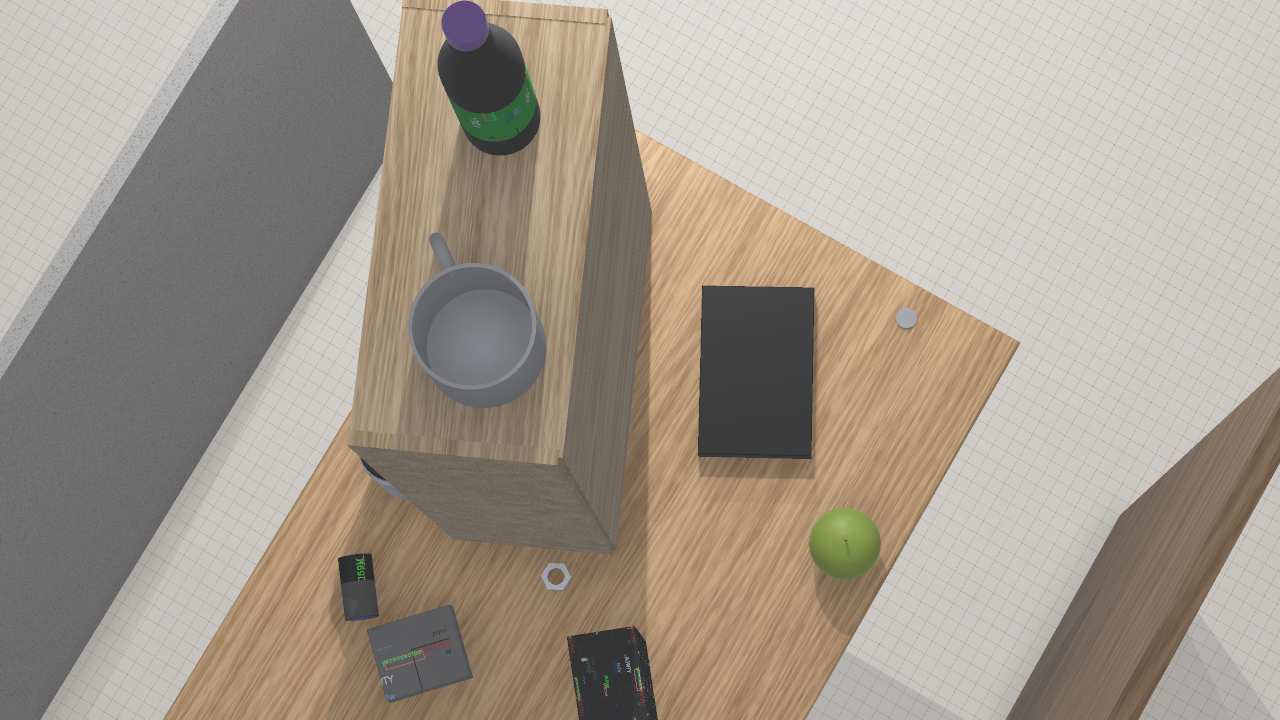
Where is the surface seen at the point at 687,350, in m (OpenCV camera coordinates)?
(0.047, -0.009, 2.525)

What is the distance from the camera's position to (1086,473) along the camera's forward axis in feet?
10.289

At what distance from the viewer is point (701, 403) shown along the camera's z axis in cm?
249.3

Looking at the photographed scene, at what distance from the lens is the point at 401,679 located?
8.044ft

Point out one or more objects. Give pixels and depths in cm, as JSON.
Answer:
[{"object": "battery", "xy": [358, 587], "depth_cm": 246.7}, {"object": "box", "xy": [419, 653], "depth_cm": 245.5}]

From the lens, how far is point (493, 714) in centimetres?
247.1

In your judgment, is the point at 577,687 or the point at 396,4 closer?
the point at 577,687

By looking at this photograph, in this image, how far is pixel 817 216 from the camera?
3212mm

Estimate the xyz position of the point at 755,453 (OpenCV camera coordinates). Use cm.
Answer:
(11.2, 9.1, 248.1)

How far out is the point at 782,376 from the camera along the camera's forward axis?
8.180 ft

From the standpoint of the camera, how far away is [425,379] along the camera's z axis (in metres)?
1.895

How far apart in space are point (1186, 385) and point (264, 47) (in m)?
1.230

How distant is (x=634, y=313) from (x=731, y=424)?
0.489 feet

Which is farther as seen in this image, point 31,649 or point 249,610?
point 31,649

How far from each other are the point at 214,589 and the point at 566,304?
4.568ft

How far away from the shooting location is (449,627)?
2458 millimetres

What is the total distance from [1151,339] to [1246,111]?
12.48 inches

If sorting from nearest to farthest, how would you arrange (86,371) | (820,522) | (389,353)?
1. (389,353)
2. (820,522)
3. (86,371)
